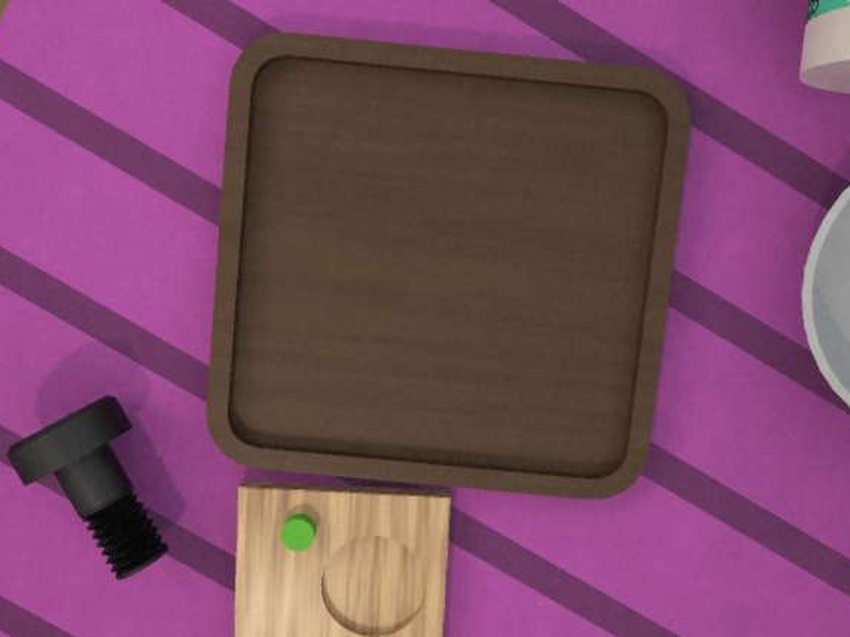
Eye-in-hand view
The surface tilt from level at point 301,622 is 0°.
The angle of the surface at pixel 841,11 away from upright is 23°.
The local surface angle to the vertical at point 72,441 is 66°.
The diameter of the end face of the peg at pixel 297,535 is 1.1 cm.
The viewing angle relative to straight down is 5°.
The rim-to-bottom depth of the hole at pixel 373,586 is 0.4 cm.
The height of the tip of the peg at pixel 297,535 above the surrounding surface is 0.7 cm.
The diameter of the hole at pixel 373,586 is 3.6 cm.
